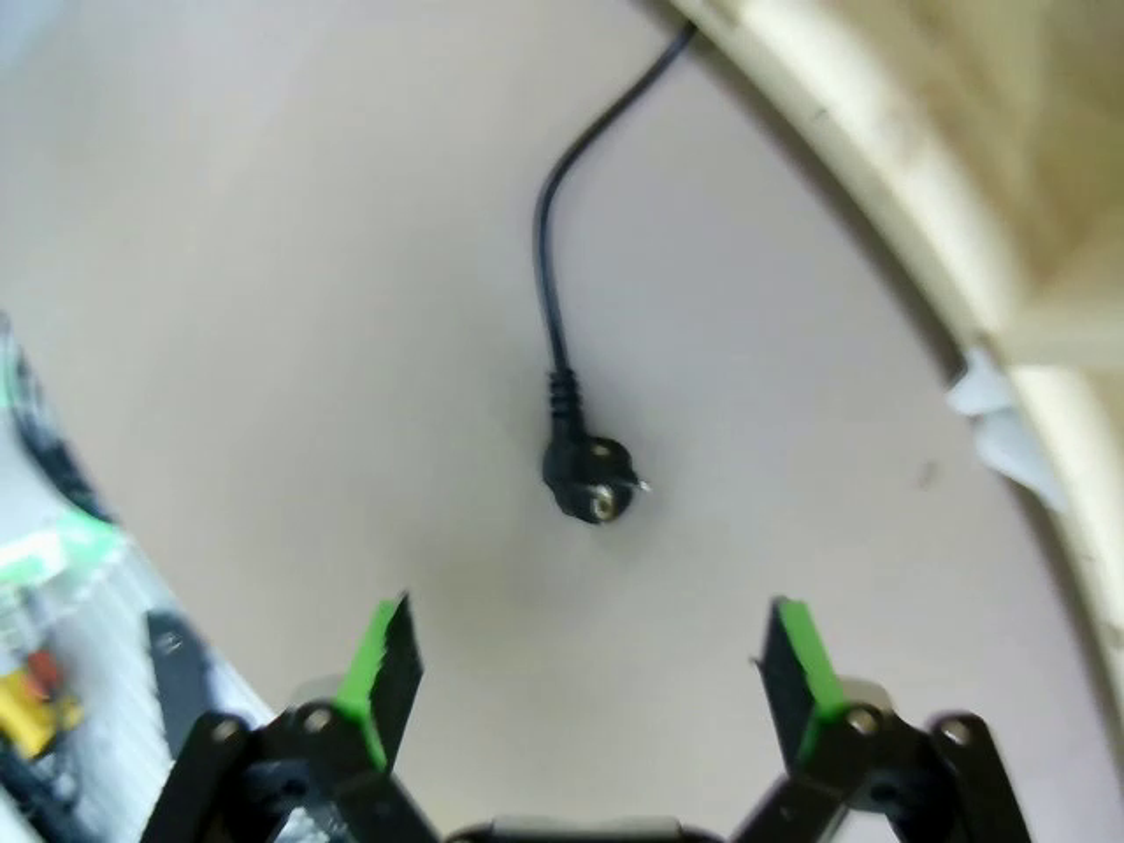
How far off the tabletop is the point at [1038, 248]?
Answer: Its height is 6.5 centimeters.
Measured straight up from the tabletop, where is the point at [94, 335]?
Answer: Its height is 0.0 centimeters.
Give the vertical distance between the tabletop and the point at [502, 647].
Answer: It's 0.0 centimeters up.
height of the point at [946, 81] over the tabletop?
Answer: Its height is 6.9 centimeters.
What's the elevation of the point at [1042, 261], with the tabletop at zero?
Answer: Its height is 6.5 centimeters.
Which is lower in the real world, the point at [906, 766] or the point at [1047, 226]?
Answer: The point at [1047, 226] is lower.
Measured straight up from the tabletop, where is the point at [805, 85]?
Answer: Its height is 6.6 centimeters.
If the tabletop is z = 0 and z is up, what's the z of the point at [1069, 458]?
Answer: Its height is 6.8 centimeters.
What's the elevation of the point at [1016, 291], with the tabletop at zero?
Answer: It's 6.7 centimeters up.
